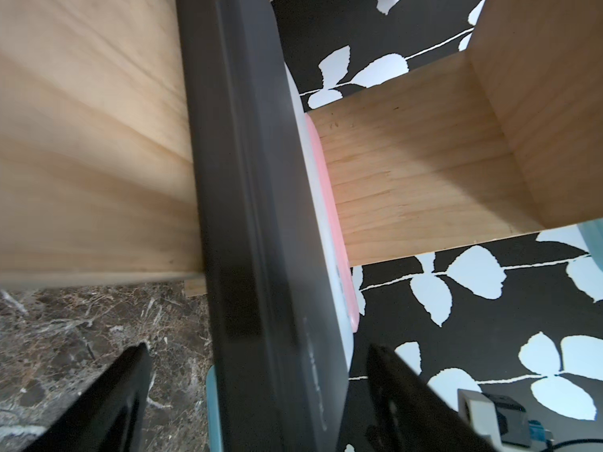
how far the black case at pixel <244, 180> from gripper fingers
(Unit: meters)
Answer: 0.061
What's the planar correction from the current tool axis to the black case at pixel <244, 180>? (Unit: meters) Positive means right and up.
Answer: (-0.006, 0.060)
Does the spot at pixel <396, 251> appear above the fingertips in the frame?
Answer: yes
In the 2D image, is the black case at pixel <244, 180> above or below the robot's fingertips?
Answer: above
